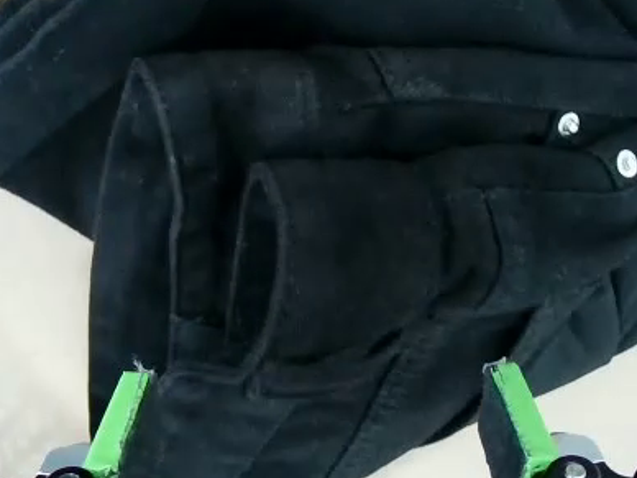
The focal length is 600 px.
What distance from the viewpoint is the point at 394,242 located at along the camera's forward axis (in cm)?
14.0

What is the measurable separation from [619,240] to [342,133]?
9.4cm

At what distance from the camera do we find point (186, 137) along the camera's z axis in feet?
0.463

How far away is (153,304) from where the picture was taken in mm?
182

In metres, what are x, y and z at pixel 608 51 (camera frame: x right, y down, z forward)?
(0.086, -0.054, 0.155)

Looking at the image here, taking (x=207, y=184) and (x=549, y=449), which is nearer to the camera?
(x=549, y=449)

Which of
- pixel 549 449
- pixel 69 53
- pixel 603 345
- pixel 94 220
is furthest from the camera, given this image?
pixel 603 345

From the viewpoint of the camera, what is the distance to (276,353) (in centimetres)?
13.7

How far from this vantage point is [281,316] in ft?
0.437

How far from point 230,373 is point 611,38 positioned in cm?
14.5

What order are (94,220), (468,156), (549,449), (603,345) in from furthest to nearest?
(603,345) > (94,220) > (468,156) > (549,449)

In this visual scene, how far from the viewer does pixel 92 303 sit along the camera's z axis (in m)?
0.191

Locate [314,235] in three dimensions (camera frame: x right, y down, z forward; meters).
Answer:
(-0.001, -0.001, 0.132)

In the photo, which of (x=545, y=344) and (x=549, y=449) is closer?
(x=549, y=449)

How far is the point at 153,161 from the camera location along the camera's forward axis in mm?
153

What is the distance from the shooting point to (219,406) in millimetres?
170

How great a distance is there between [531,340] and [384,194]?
9.1 cm

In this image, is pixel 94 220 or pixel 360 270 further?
pixel 94 220

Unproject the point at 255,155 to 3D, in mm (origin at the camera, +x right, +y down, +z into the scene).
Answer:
(-16, -21, 150)

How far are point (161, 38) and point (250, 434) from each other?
0.398ft

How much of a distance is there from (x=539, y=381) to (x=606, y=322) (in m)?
0.036

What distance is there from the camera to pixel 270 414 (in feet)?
0.578

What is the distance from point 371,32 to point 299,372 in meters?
0.092
